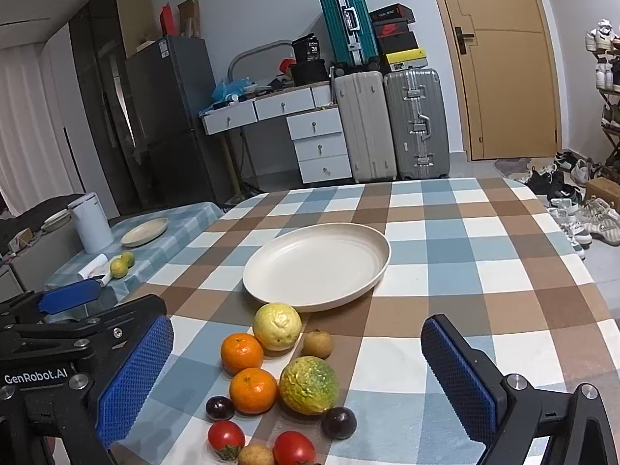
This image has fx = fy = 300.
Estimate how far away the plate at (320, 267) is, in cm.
39.4
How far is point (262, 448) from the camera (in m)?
0.180
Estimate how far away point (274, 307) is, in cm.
29.3
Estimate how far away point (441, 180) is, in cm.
62.0
